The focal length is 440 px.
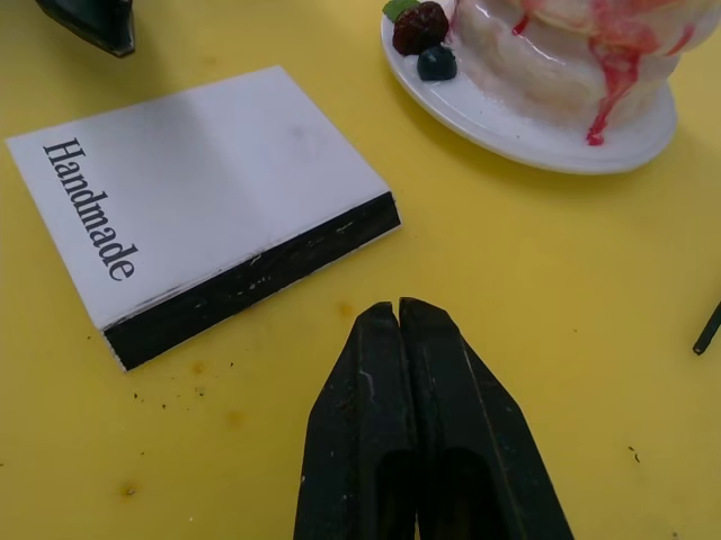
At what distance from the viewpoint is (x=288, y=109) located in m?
0.143

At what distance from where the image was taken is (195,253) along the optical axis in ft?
0.365

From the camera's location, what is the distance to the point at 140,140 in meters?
0.125

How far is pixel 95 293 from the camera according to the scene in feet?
0.336

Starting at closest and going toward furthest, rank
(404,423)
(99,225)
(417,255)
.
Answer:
(404,423)
(99,225)
(417,255)

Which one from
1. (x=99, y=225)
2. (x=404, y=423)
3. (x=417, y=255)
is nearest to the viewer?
(x=404, y=423)

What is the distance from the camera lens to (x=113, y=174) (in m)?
0.118

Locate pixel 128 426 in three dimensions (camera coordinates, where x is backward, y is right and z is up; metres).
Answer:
(-0.098, -0.052, -0.036)

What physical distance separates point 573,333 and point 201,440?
0.346ft

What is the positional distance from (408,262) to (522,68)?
0.077 m

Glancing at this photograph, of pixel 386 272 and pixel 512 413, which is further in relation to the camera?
pixel 386 272

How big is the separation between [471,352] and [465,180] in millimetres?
91

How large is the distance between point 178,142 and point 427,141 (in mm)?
84

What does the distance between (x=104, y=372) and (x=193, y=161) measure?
61 mm

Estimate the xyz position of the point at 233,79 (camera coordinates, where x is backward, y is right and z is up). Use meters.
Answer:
(-0.146, -0.042, 0.063)

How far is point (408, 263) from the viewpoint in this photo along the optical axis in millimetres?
133

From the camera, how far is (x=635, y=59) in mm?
136

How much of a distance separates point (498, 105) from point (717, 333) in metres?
0.103

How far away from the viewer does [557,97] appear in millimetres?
147

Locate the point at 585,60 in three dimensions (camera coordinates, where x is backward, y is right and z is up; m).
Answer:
(-0.138, 0.072, 0.066)

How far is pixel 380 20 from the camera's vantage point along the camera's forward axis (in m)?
0.189

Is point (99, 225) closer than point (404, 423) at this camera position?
No

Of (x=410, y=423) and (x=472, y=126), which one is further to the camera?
(x=472, y=126)
